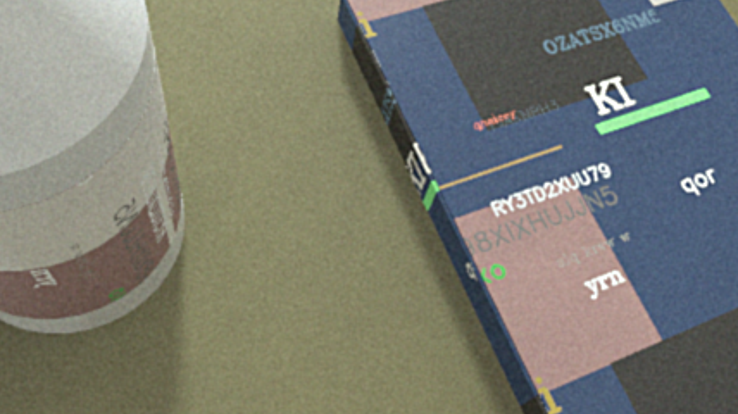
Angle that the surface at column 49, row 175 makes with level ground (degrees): 90
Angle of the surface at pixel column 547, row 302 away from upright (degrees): 90
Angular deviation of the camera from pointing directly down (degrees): 25
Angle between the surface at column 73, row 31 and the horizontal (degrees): 54
